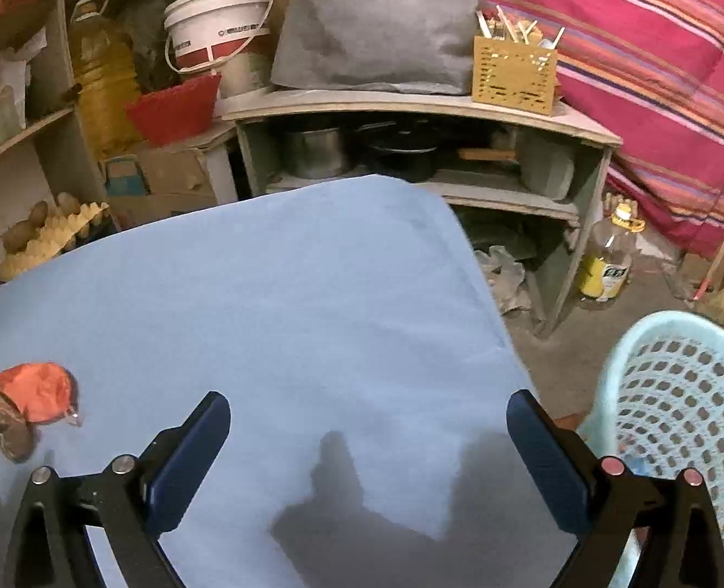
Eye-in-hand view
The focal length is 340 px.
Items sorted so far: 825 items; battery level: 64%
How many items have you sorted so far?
I have sorted 825 items so far.
Camera distance of the spot at (417, 412)?
17.8 cm
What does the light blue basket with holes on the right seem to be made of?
Plastic
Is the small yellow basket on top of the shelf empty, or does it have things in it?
It has several thin items standing up in it.
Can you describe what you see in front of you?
I see a table with a blue cover and an orange item at its left edge, with shelves of pots and containers behind it, a striped red cloth, and a light blue basket on the right.
Tell me if the low shelf at (420, 111) is farther away than the spot at (281, 372).
Yes
How far into the scene is the plastic bottle at (609, 258), counting from the camera?
78.4 cm
